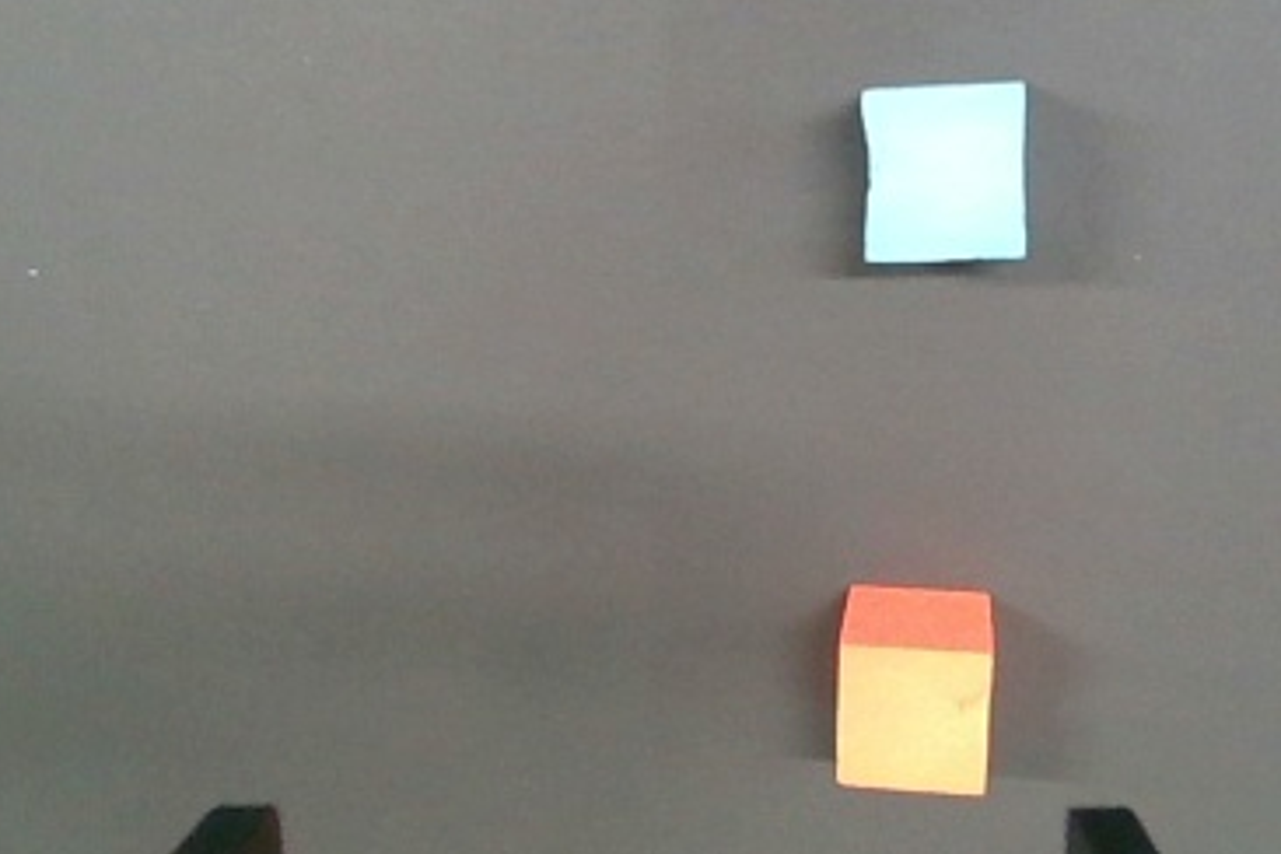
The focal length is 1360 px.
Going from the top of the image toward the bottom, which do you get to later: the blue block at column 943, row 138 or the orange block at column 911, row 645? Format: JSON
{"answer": "the orange block"}
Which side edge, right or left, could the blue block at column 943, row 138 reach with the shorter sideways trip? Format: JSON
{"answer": "right"}
